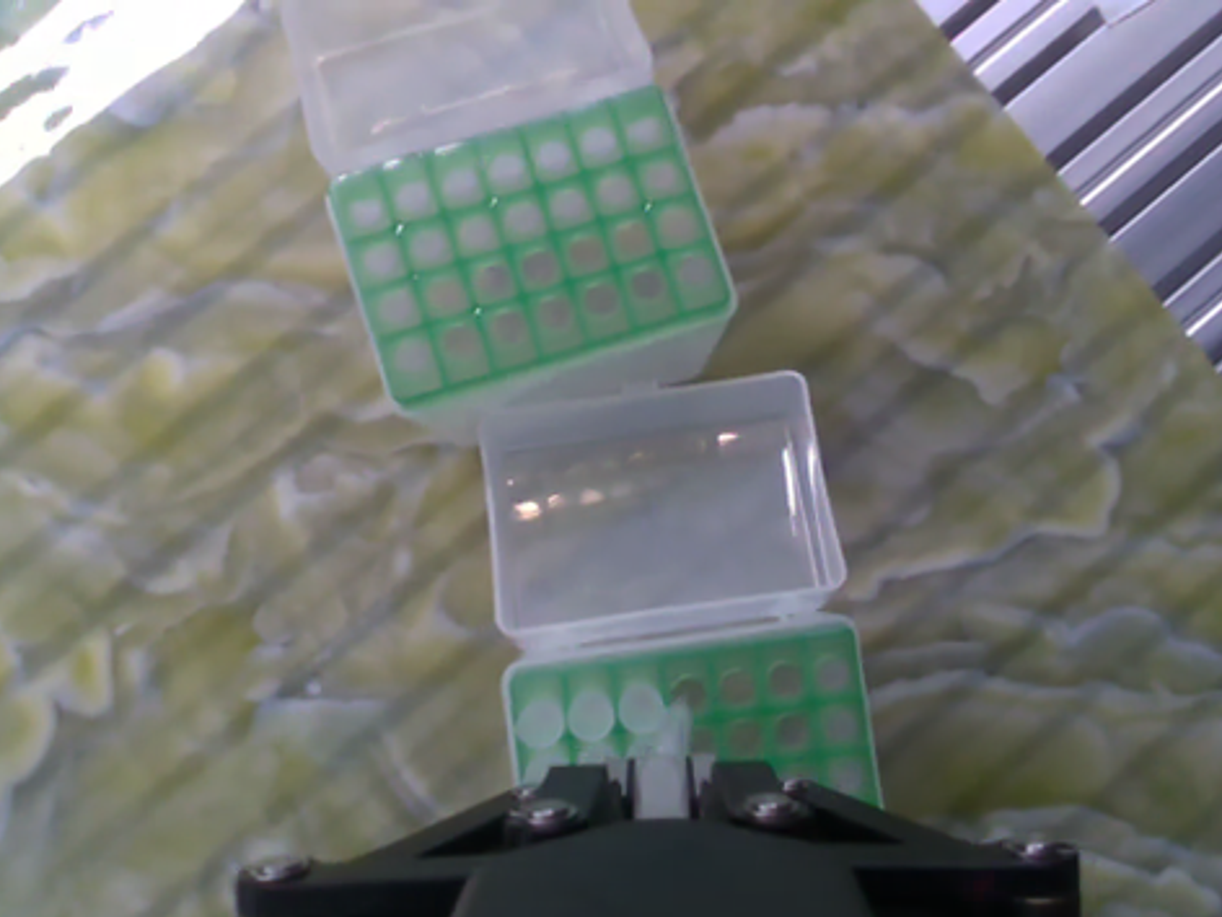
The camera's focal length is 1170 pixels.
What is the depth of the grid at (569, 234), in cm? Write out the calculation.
Real span: about 12.1 cm
Edge pixels: (360, 299), (697, 196)
Span in the image = sqrt((697 - 360)^2 + (299 - 196)^2) = 352 px
Distance = focal length * real span / span in the image = 1170 * 12.1 / 352 = 40.2 cm
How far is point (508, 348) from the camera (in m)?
0.400
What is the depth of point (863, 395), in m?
0.546
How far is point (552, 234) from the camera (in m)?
0.404
